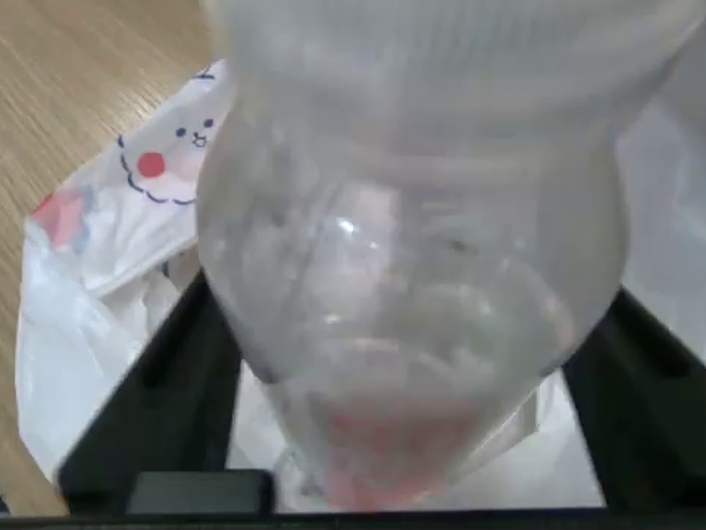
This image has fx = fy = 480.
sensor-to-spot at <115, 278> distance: 0.18 m
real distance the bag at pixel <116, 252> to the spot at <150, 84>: 0.15 m
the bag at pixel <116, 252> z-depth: 0.18 m
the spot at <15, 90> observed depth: 0.29 m
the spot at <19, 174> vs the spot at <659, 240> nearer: The spot at <659, 240>
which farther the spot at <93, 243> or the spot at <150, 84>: The spot at <150, 84>
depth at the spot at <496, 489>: 0.14 m
